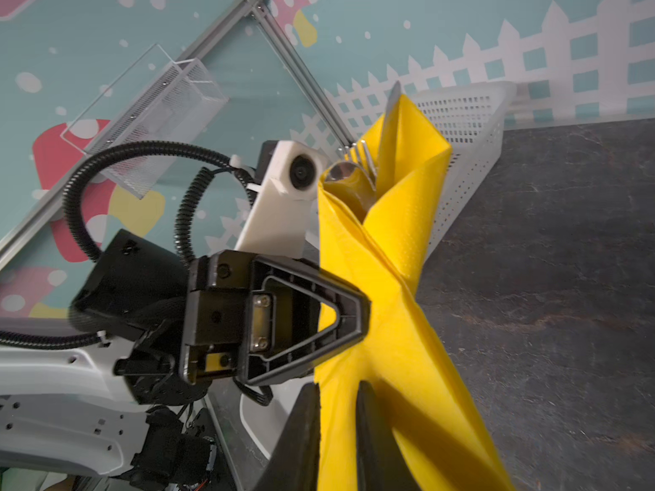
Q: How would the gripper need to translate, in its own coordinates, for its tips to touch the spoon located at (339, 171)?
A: 3 millimetres to the right, 53 millimetres up and 78 millimetres forward.
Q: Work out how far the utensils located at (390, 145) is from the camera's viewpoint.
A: Approximately 132 millimetres.
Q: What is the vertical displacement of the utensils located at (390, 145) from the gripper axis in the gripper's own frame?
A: 66 millimetres up.
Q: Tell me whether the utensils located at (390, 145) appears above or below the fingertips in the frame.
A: Above.
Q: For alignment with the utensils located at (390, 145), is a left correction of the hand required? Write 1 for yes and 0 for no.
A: 0
